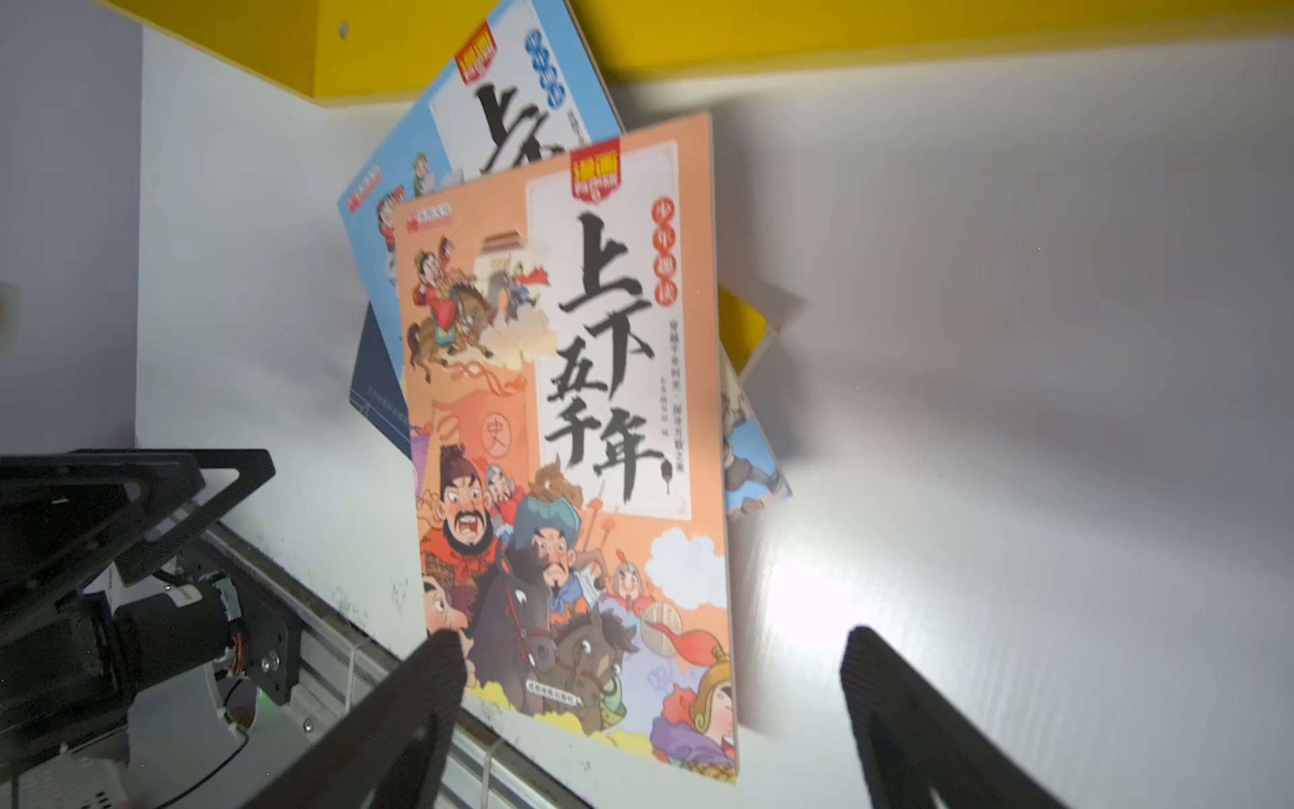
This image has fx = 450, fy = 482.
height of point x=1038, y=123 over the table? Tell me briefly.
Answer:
It's 0 cm up.
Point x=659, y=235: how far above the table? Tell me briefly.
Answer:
Its height is 3 cm.
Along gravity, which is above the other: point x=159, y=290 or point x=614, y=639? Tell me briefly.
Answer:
It's point x=614, y=639.
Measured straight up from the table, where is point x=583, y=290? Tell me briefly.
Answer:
It's 3 cm up.
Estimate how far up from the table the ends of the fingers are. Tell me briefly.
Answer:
I'd estimate 10 cm.
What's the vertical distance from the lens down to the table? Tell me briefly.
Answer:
It's 19 cm up.
